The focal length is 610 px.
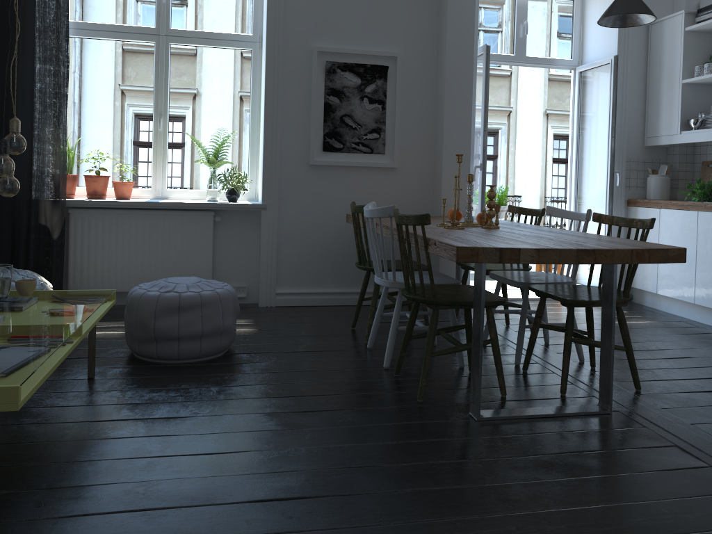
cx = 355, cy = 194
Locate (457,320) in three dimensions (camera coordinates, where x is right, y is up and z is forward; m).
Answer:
(0.71, -0.88, 4.29)

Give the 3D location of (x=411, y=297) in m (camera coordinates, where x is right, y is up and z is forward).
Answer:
(0.25, -0.47, 2.77)

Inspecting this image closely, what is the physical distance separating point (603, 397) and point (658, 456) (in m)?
0.45

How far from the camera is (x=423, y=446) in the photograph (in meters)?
2.22

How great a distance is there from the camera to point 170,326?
3.08m

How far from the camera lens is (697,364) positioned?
3.38m

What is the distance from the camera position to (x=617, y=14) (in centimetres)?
416

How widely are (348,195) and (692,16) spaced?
3.05 meters

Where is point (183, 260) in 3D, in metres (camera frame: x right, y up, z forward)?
(-1.26, -0.49, 4.49)

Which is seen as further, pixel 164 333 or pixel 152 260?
pixel 152 260

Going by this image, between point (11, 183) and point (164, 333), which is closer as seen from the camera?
point (11, 183)

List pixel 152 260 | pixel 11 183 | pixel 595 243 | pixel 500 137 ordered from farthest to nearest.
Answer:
pixel 500 137, pixel 152 260, pixel 595 243, pixel 11 183

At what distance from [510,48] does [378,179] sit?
76.7 ft

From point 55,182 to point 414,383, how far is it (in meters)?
2.78

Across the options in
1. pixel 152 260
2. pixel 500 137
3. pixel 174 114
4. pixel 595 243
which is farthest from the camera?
pixel 500 137

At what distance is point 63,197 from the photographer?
4184mm

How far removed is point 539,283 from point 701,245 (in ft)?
6.13

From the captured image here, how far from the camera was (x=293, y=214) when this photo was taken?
463 cm

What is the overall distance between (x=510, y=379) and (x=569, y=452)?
820 mm

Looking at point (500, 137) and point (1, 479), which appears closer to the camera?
point (1, 479)

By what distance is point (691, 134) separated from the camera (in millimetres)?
4690

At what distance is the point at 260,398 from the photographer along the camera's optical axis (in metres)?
2.67

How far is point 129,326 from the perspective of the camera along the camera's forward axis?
317cm
